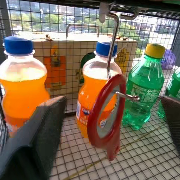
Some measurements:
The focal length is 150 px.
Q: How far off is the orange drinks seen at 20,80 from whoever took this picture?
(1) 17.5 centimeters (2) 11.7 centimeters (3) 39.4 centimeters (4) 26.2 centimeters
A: 1
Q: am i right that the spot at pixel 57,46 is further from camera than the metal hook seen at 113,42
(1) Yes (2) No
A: 1
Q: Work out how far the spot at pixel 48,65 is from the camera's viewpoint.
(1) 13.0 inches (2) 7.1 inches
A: 1
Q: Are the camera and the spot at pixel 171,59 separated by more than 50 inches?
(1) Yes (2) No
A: 2
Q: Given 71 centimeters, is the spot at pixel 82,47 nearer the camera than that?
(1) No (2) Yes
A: 2
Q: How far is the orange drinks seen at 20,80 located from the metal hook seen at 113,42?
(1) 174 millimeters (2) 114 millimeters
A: 2
